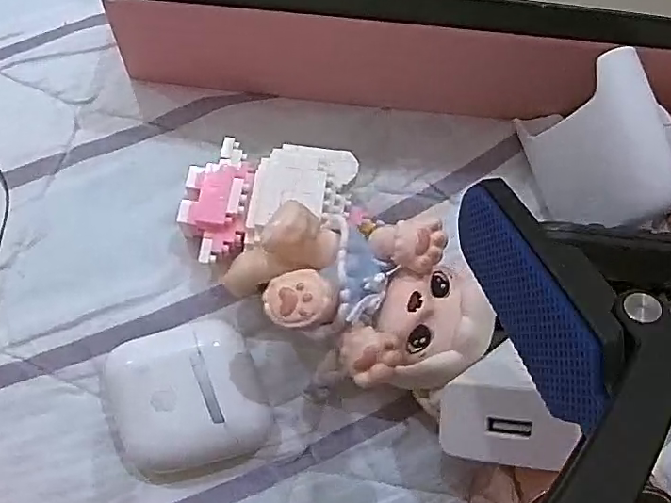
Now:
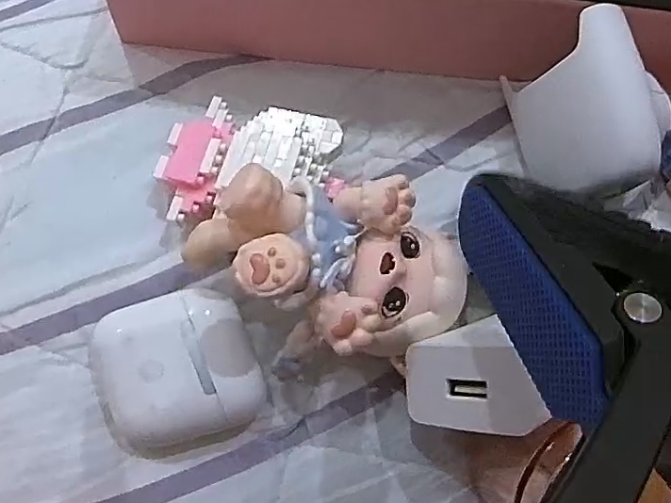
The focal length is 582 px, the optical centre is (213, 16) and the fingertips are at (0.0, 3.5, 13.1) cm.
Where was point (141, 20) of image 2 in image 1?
[150, 58]
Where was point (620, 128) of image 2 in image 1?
[640, 174]
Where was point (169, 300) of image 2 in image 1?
[179, 333]
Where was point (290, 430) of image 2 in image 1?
[296, 458]
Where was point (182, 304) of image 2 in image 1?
[192, 336]
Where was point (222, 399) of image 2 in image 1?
[231, 428]
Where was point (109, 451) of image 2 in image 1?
[119, 477]
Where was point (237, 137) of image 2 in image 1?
[259, 175]
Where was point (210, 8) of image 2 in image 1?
[219, 48]
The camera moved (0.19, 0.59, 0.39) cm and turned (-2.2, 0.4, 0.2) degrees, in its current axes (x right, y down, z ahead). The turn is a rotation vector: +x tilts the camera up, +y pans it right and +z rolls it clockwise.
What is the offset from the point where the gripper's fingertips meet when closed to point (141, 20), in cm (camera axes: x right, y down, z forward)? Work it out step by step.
Match in image 1: (150, 58)
Lens distortion: small
With the camera's turn undone = (150, 58) rotated by (2.2, -0.4, -0.2) degrees = (146, 36)
Disparity in y = 36 - 20 = 16 px
Pixels from centre = 36 - 16 = 20 px
Depth = (focal length · move down - pixels from centre · move ahead) / disparity = (582 · 0.59 - 20 · 0.39) / 16 = (343.38 - 7.8) / 16 = 335.58 / 16 = 21.0 cm
Right of the camera = (x - centre x) · depth / focal length = (141 - 213) · 21.0 / 582 = -2.6 cm
Down from the camera = (y - centre y) · depth / focal length = (20 - 16) · 21.0 / 582 = 0.1 cm
From the fingertips = (right, down, depth) - fingertips = (-2.6, 0.1, 21.0) - (0.0, 3.5, 13.1) = (-2.6, -3.4, 7.9) cm
Is that point where the fingertips would close? no
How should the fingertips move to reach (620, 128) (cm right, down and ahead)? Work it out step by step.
Match in image 1: (640, 174)
Lens distortion: too large to triangulate
Depth by eye ≈ 13.9 cm
Right of the camera ≈ 12.1 cm
Down from the camera ≈ 3.3 cm
From the fingertips = (right, down, depth) - fingertips = (12.1, 3.3, 13.9) - (0.0, 3.5, 13.1) = (12.1, -0.2, 0.8) cm
Is that point where the fingertips would close? no
